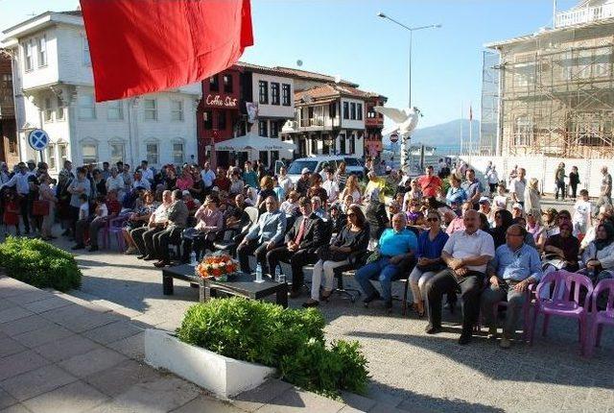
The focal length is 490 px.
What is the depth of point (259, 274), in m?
6.898
